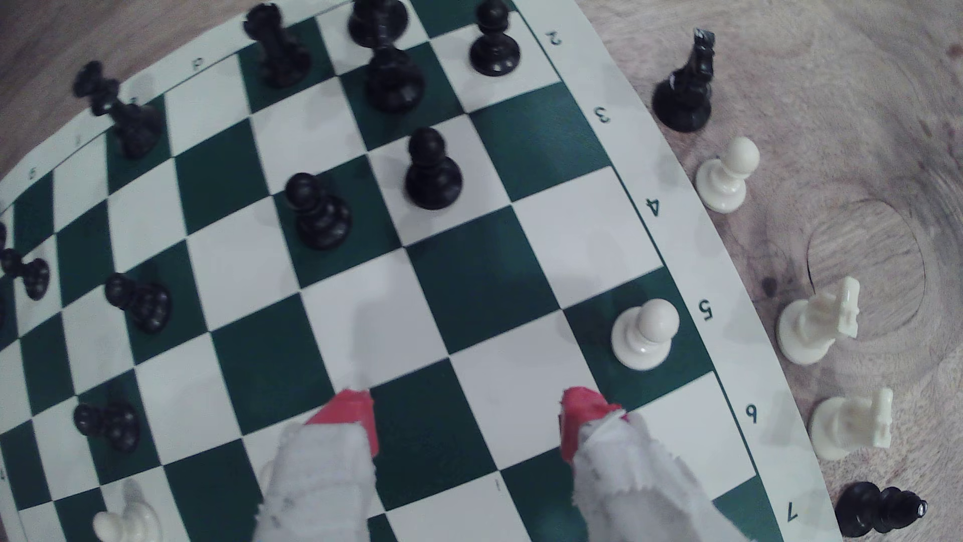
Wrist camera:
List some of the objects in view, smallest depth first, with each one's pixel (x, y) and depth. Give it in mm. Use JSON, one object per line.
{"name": "black chess pawn", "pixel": [862, 508], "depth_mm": 159}
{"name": "black chess pawn", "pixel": [118, 423], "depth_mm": 166}
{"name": "white chess pawn", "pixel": [839, 427], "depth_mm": 167}
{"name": "white chess pawn", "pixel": [642, 336], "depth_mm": 171}
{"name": "white chess pawn", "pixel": [806, 329], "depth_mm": 177}
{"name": "black chess pawn", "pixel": [148, 306], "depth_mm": 179}
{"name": "black chess pawn", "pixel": [35, 274], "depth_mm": 185}
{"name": "black chess pawn", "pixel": [323, 221], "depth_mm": 188}
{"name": "black chess pawn", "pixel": [434, 180], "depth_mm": 190}
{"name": "white chess pawn", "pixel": [720, 184], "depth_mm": 193}
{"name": "green white chessboard", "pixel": [480, 253], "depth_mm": 195}
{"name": "black chess pawn", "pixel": [394, 84], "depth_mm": 196}
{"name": "black chess pawn", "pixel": [681, 102], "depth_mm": 197}
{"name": "black chess pawn", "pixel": [138, 128], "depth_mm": 198}
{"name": "black chess pawn", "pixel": [285, 61], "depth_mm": 203}
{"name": "black chess pawn", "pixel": [495, 53], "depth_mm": 205}

